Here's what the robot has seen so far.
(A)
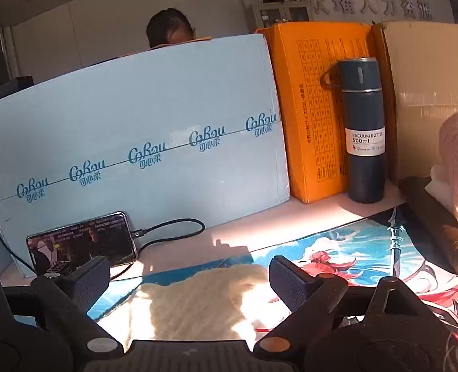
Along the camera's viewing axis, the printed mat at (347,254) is 12.6 inches out.
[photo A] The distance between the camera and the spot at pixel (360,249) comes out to 12.7 inches.
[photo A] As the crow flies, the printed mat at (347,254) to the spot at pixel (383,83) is 11.4 inches.
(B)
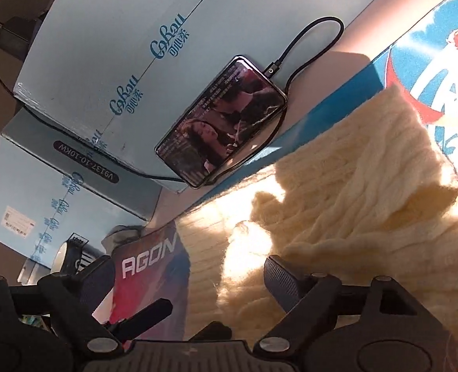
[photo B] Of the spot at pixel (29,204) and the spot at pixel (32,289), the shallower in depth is the spot at pixel (32,289).
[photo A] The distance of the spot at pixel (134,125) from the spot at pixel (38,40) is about 161.8 inches.
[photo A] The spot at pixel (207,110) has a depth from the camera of 15.4 inches.
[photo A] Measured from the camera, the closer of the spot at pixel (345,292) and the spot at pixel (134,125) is the spot at pixel (345,292).
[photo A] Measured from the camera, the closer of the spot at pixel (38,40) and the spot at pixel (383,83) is the spot at pixel (383,83).
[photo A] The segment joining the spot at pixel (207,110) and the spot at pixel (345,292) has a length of 13.5 inches.
